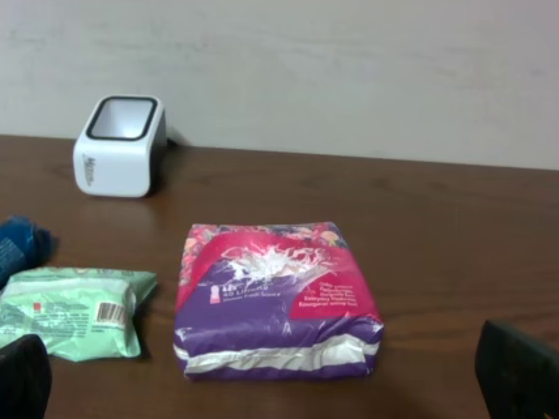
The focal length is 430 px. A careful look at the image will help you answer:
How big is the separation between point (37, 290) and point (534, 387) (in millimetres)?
313

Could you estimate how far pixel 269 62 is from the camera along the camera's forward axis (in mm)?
570

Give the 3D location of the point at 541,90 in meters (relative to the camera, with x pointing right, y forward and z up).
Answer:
(0.341, 0.573, 0.155)

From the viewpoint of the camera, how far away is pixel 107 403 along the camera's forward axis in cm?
26.3

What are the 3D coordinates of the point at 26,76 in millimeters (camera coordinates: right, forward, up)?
(-369, 594, 195)

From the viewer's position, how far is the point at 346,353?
0.274 meters

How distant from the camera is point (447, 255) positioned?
0.426m

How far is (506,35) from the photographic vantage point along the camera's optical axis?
0.543 metres

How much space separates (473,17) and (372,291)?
1.252ft

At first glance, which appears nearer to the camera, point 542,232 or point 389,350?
point 389,350

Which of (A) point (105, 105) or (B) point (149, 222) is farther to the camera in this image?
(A) point (105, 105)

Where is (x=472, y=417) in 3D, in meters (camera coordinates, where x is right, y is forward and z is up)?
(0.122, 0.274, -0.132)

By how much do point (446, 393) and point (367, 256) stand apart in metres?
0.152

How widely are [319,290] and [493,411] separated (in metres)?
0.190

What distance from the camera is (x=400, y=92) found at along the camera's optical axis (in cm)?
58.2

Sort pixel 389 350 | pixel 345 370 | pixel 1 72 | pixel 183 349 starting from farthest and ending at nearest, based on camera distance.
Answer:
pixel 1 72
pixel 389 350
pixel 345 370
pixel 183 349

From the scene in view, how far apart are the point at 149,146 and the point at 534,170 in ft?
1.728

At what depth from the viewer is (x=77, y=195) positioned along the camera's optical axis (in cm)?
49.1

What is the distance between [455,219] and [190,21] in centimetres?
41.1

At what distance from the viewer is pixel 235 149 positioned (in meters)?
0.630

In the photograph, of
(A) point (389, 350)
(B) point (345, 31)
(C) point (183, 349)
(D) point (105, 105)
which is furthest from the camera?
(B) point (345, 31)

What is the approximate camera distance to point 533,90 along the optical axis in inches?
22.56
